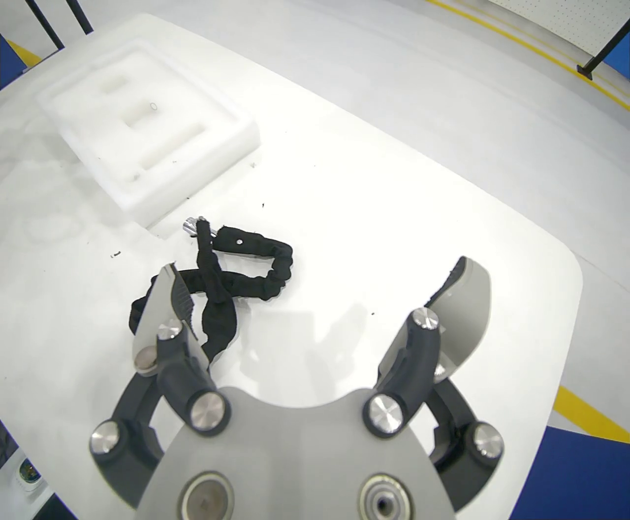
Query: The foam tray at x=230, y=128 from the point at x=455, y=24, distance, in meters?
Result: That's roughly 2.269 meters.
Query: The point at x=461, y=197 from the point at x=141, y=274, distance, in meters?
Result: That's roughly 0.440 meters.
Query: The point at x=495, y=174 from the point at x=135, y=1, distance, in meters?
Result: That's roughly 2.795 meters.
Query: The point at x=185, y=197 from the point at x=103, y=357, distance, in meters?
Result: That's roughly 0.204 meters.
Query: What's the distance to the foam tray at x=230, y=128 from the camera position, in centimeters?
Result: I'd say 30.9 centimeters.
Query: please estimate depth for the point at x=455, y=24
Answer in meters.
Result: Close to 1.568 meters.
